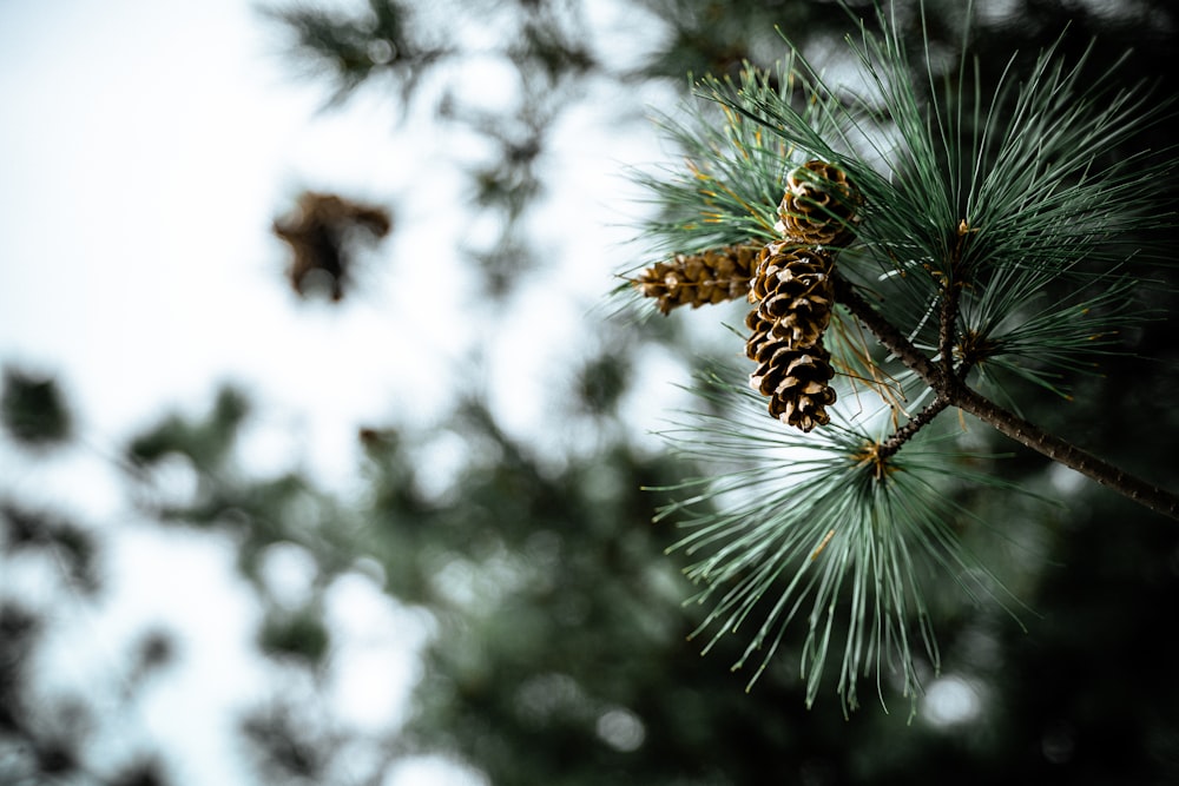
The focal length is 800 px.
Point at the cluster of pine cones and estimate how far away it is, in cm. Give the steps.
Location: (778, 290)
Edges: (771, 413), (797, 167)
Size in the image = sqrt((797 - 771)**2 + (413 - 167)**2) = 247 px
Actual size ~ 9.1 cm
Depth = focal length * actual size / size in the image = 800 * 9.1 / 247 = 29.5 cm
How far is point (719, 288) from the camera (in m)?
0.346
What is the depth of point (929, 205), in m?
0.297
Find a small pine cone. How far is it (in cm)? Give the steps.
Location: (699, 277)
Edges: (641, 290), (756, 259)
Size in the image = sqrt((756 - 641)**2 + (290 - 259)**2) = 119 px
Actual size ~ 5.1 cm
Depth = focal length * actual size / size in the image = 800 * 5.1 / 119 = 34.3 cm
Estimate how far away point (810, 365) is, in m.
0.287
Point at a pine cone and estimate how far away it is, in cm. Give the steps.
Location: (791, 377)
Edges: (749, 317), (825, 424)
Size in the image = sqrt((825 - 749)**2 + (424 - 317)**2) = 131 px
Actual size ~ 4.8 cm
Depth = focal length * actual size / size in the image = 800 * 4.8 / 131 = 29.3 cm
